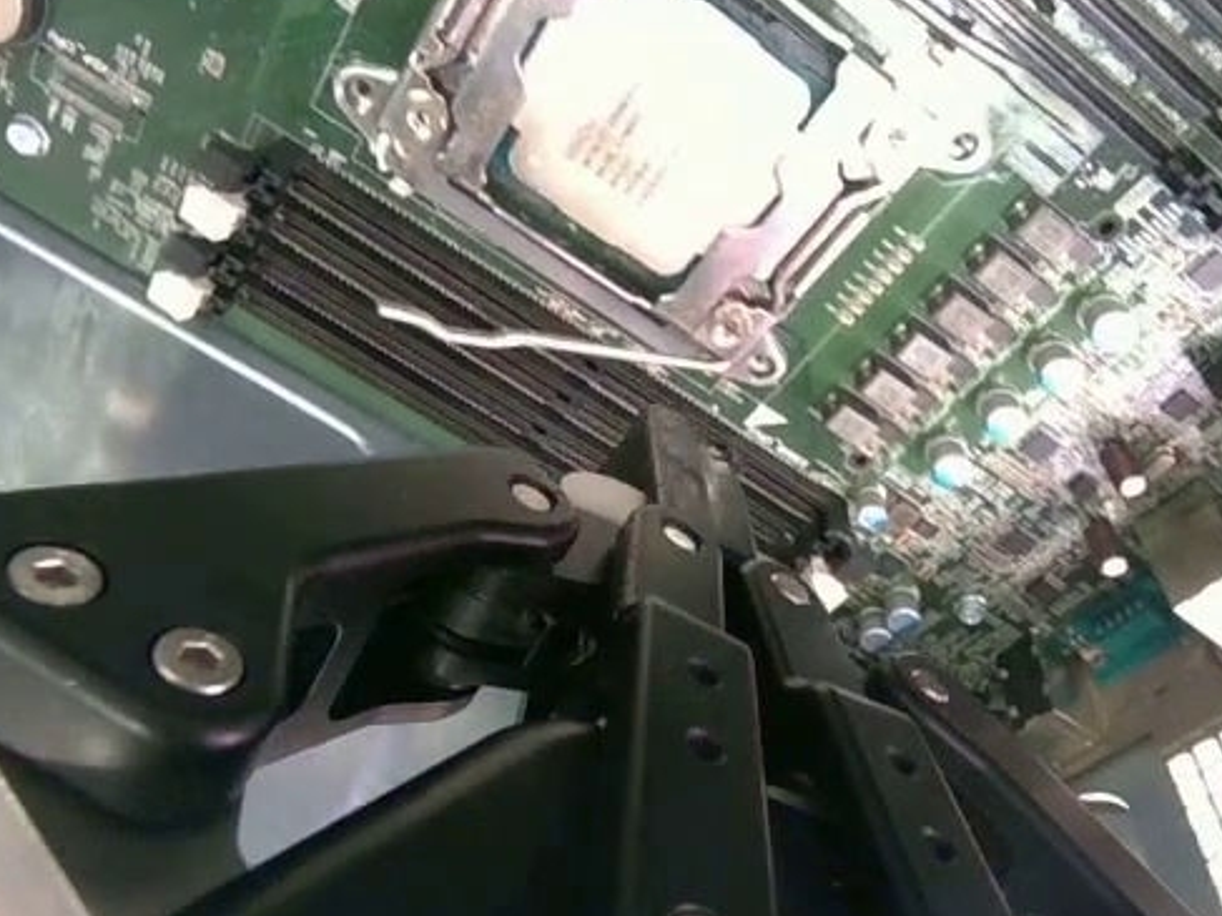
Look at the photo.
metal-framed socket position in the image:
[462, 36]
